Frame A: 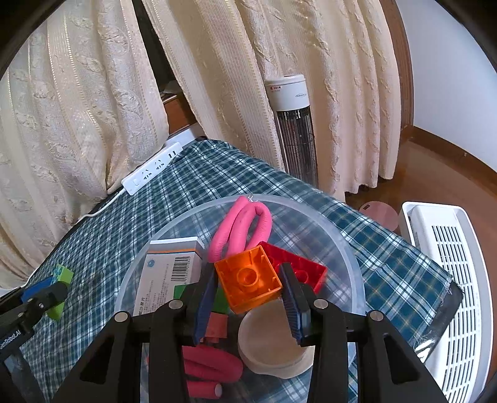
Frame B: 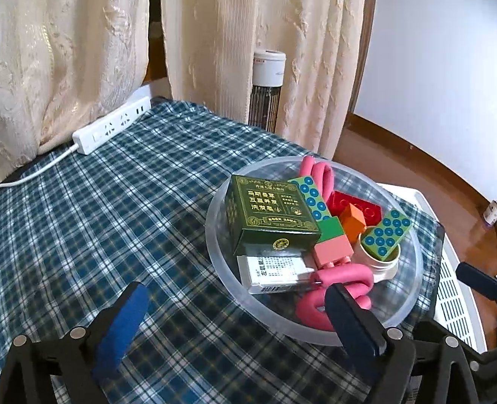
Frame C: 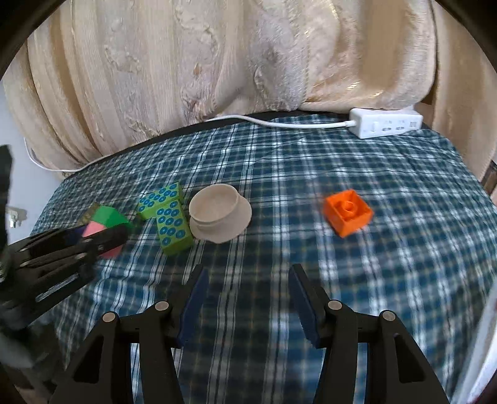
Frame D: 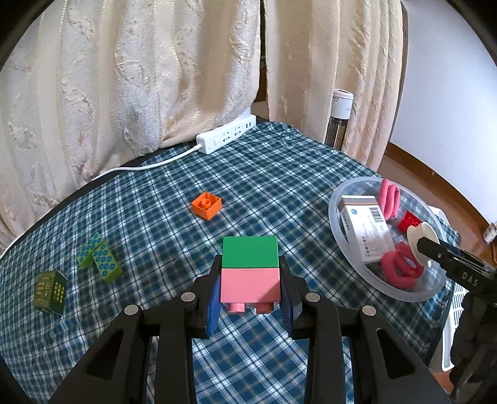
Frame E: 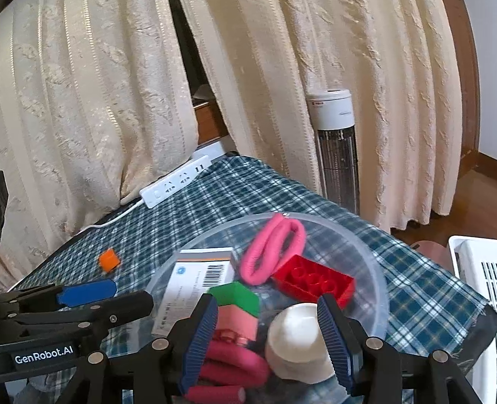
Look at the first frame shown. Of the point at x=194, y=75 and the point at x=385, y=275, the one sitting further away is the point at x=194, y=75.
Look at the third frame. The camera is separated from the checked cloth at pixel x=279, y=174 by 22.1cm.
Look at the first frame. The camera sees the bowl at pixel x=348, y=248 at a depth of 13.0cm.
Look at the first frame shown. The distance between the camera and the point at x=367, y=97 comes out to 69.8cm.
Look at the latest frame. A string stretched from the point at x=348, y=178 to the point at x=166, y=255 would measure 54.1cm.
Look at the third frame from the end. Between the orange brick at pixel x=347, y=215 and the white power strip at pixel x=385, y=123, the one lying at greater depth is the white power strip.
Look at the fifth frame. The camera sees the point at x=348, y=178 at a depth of 64.0cm.
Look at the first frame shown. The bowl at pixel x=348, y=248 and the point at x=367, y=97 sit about 100.6cm from each other.
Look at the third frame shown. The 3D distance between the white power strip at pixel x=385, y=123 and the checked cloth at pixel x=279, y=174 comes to 21.9cm.
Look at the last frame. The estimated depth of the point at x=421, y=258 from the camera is 17.9cm.
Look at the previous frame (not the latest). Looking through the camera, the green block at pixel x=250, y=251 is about 10.6cm away.
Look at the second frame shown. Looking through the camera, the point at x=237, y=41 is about 44.3cm away.
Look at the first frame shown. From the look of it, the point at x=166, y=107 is 45.2cm from the camera.
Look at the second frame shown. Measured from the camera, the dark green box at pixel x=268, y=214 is 17.3cm away.
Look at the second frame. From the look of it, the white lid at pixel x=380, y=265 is 19.0cm from the camera.
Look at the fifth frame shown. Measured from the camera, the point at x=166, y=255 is 31.6cm away.
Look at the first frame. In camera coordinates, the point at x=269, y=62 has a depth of 43.6cm.
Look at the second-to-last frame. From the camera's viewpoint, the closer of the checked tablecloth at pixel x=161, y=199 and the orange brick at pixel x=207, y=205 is the orange brick.
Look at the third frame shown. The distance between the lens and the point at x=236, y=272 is 15.1cm.
